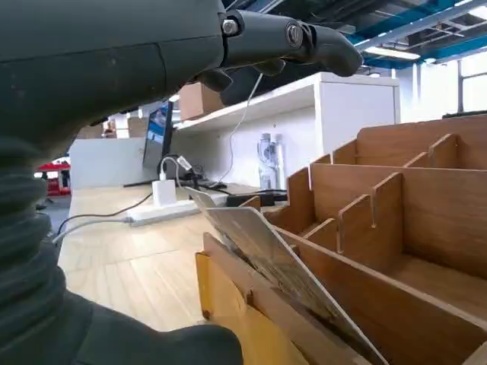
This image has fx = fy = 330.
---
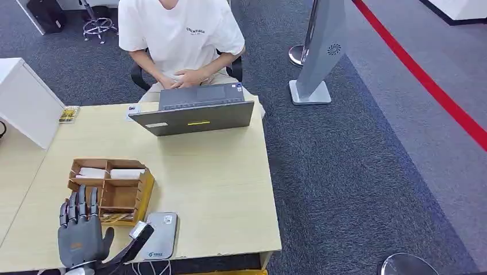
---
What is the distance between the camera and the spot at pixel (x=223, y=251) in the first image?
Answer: Approx. 7.8 inches
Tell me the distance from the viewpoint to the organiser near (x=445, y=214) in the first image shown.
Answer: Approx. 6.4 inches
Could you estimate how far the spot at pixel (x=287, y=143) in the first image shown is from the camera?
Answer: Approx. 37.9 inches
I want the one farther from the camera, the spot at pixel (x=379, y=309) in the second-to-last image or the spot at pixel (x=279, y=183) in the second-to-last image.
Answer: The spot at pixel (x=279, y=183) in the second-to-last image
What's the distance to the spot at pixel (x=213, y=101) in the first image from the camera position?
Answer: Approx. 40.2 inches
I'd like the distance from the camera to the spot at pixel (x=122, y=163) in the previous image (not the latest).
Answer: Approx. 69.4 inches
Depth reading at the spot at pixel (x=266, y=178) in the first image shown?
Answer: Approx. 40.5 inches
